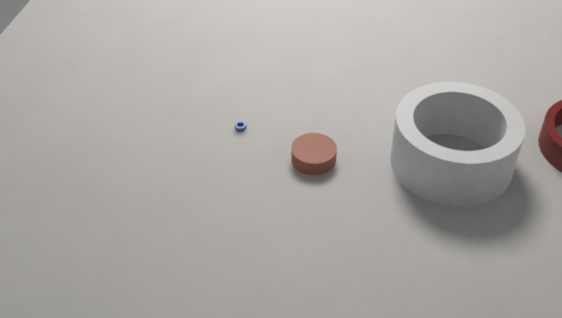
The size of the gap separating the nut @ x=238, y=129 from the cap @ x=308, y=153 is 5.4 centimeters.
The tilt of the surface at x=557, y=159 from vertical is 0°.
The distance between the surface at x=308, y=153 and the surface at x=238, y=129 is 7.7 centimeters.
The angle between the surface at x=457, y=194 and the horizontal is 90°.
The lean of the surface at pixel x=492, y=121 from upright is 0°.
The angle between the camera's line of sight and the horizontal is 43°.
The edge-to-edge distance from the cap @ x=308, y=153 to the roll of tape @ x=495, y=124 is 4.7 centimeters.
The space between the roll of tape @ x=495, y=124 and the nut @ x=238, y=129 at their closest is 13.3 centimeters.
